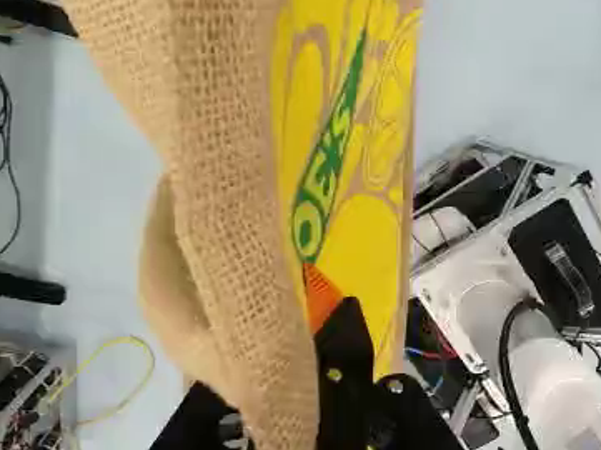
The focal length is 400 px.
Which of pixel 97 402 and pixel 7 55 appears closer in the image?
pixel 7 55

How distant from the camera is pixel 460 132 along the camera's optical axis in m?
1.184

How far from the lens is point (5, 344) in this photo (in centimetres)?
141.0

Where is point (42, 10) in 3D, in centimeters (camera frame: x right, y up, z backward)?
(-68.4, 56.8, -104.8)

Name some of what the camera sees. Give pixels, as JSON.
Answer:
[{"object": "bag", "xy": [230, 100]}]

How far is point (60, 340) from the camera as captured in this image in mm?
1455

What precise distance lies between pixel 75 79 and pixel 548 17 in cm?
135.6

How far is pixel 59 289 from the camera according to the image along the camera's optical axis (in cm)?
137.0

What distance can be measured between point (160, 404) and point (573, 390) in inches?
56.87

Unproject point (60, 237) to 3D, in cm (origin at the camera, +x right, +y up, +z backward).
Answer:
(-78.8, -4.1, -132.5)

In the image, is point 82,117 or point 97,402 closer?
point 82,117

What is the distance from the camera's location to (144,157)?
1231mm

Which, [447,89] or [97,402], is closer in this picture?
[447,89]

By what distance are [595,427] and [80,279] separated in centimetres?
142.4

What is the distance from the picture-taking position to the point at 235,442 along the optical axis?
0.125 meters

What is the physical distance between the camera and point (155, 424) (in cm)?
158.4

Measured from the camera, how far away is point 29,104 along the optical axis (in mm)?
1187

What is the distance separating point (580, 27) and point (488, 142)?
1.273ft
